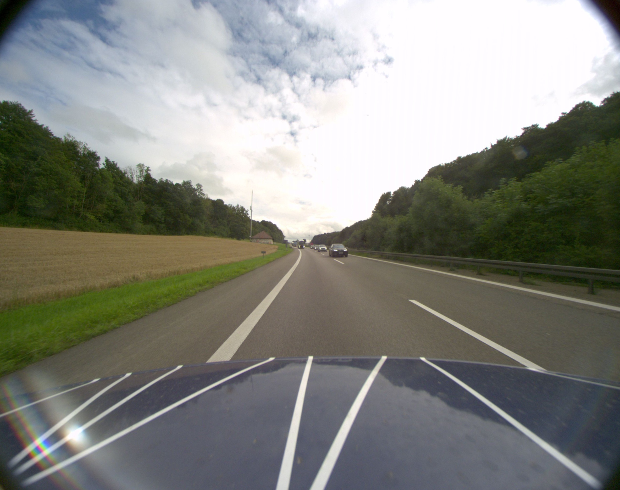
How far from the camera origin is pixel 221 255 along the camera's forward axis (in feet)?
112

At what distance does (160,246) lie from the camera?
35.9m

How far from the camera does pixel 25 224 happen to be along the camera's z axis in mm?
45332

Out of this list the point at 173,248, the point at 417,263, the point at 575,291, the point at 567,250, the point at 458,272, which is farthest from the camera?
the point at 173,248

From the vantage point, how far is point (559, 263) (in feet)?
30.9

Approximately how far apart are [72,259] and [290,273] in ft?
56.8

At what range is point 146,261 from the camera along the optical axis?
1987 centimetres

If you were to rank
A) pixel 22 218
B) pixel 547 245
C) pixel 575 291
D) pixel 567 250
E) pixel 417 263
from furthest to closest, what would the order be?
1. pixel 22 218
2. pixel 417 263
3. pixel 547 245
4. pixel 567 250
5. pixel 575 291

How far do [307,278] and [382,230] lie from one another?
19706 mm

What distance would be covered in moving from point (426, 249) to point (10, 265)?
91.2 feet

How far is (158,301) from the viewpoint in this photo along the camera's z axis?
6.31 m

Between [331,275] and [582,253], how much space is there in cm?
1015

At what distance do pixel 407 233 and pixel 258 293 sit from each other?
59.7 feet

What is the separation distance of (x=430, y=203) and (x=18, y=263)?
97.2 ft

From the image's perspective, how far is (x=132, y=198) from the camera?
72.3 meters

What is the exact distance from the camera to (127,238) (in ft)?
150

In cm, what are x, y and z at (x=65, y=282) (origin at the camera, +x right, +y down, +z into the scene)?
(-1182, 169, 1048)

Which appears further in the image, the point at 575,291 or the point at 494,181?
the point at 494,181

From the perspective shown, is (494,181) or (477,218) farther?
(494,181)

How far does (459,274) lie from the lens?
1115cm

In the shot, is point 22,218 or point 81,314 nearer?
point 81,314

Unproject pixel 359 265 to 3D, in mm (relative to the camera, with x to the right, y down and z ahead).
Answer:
(3758, 1377, 16812)

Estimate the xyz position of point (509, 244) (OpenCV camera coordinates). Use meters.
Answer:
(10.01, -0.15, 11.00)
